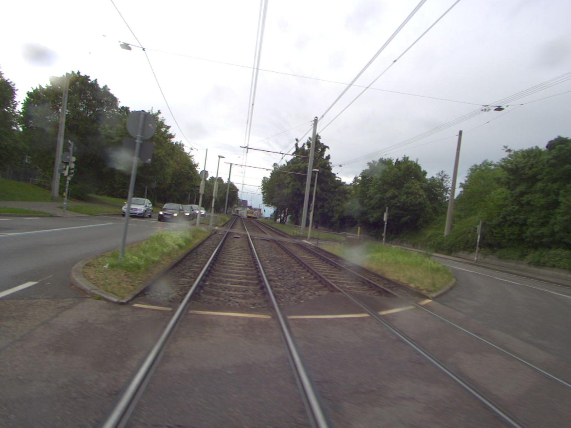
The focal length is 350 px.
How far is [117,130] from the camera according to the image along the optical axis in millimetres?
38878

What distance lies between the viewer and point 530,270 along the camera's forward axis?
25479 millimetres

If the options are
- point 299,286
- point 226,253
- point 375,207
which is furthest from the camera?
point 375,207

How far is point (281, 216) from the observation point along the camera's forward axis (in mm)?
58869

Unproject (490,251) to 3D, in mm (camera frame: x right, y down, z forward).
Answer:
(17553, 3098, 29789)

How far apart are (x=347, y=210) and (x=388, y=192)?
1878 cm

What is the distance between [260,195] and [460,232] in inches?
1851

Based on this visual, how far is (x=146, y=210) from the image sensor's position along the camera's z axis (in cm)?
2997

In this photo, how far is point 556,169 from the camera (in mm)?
23150

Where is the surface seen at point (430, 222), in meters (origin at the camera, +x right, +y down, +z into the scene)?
(17.47, 0.95, 42.22)

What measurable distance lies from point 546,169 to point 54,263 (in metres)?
29.7

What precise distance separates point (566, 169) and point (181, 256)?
24.6m

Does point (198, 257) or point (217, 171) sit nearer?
point (198, 257)

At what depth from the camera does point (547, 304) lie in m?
10.0

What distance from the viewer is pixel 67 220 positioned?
1908 centimetres

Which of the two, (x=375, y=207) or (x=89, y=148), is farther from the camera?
(x=375, y=207)

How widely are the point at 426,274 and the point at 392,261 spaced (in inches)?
94.8

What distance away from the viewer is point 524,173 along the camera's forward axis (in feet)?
87.8

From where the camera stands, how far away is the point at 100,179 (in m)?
40.2

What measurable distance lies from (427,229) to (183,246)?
1445 inches

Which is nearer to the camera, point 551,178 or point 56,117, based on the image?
point 551,178

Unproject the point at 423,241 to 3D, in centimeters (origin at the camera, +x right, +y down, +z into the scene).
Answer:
(1563, 304, 3976)

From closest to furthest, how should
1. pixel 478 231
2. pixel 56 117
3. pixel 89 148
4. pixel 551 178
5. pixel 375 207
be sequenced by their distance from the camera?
pixel 551 178 < pixel 478 231 < pixel 56 117 < pixel 89 148 < pixel 375 207
